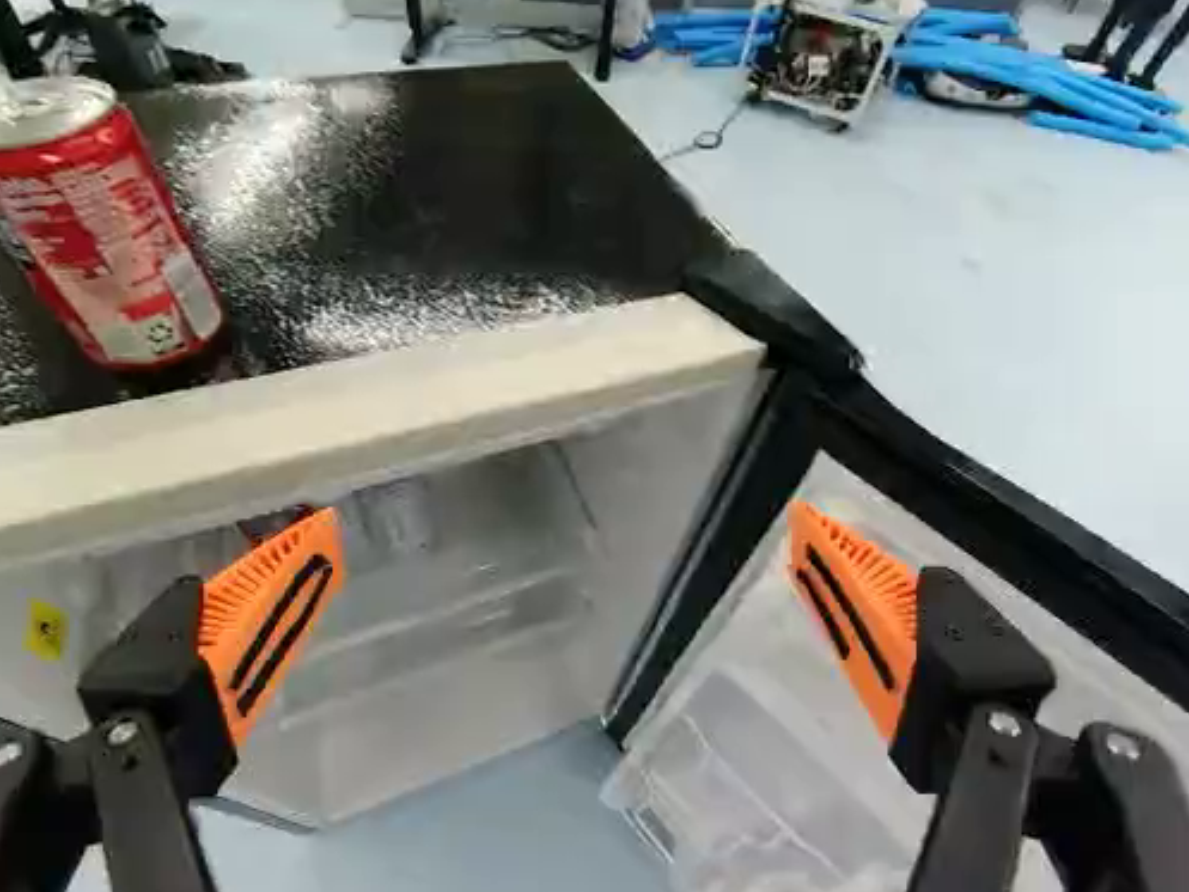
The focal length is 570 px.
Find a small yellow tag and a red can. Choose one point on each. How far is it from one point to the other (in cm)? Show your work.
Small yellow tag: pixel (46, 622), depth ≈ 31.7 cm
Red can: pixel (51, 159), depth ≈ 18.3 cm
Difference across the image ≈ 24.0 cm
Depth difference = 31.7 - 18.3 = 13.4 cm
Straight-line distance = √(difference across the image² + depth difference²) = √(24.0² + 13.4²) = 27.5 cm
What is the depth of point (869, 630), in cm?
13.4
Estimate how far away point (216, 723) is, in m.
0.12
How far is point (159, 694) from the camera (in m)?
0.11
